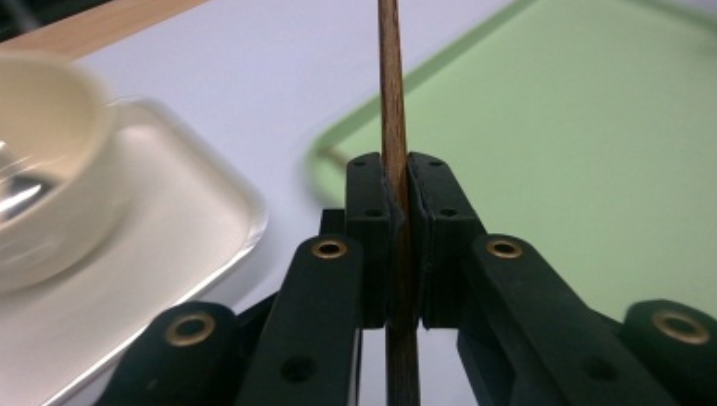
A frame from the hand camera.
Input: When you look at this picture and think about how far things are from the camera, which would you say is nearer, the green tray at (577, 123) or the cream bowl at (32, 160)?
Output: the cream bowl
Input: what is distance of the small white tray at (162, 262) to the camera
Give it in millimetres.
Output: 211 millimetres
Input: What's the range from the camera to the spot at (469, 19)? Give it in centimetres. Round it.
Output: 36 centimetres
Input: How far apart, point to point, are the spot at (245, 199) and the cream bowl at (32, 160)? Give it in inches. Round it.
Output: 5 inches
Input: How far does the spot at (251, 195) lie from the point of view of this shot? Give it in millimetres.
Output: 238 millimetres
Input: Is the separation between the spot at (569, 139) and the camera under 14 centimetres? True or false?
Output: false
